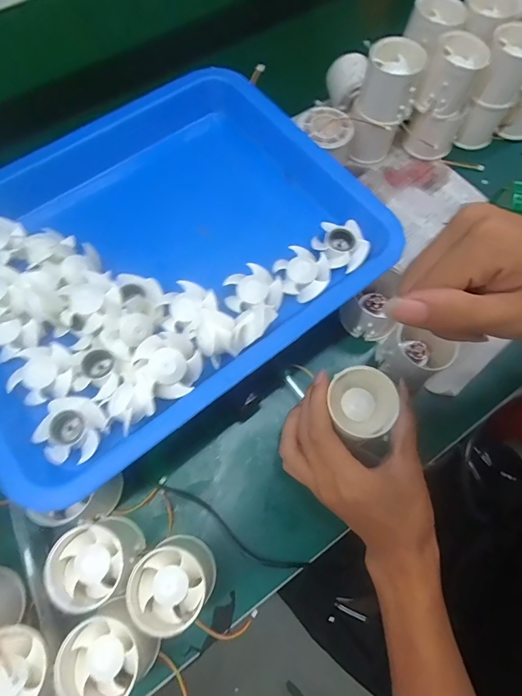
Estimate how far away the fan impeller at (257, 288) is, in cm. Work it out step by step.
Opposite edges: (223, 285), (282, 285)
Actual size ≈ 4.6 cm
Apparent size = 282 − 223 = 59 px
Focal length ≈ 390 px
Distance = focal length × actual size ÷ apparent size = 390 × 4.6 ÷ 59 = 30.4 cm
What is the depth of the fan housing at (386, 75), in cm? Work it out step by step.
Opposite edges: (405, 37), (370, 122)
Actual size ≈ 8.9 cm
Apparent size = √((405 − 370)² + (122 − 37)²) = 92 px
Distance = focal length × actual size ÷ apparent size = 390 × 8.9 ÷ 92 = 37.7 cm
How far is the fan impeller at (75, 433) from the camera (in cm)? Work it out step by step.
Opposite edges: (34, 431), (108, 430)
Actual size ≈ 5.0 cm
Apparent size = √((108 − 34)² + (431 − 430)²) = 74 px
Distance = focal length × actual size ÷ apparent size = 390 × 5.0 ÷ 74 = 26.4 cm
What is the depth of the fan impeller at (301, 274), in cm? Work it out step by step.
Opposite edges: (323, 254), (284, 294)
Actual size ≈ 4.4 cm
Apparent size = √((323 − 284)² + (294 − 254)²) = 56 px
Distance = focal length × actual size ÷ apparent size = 390 × 4.4 ÷ 56 = 30.6 cm
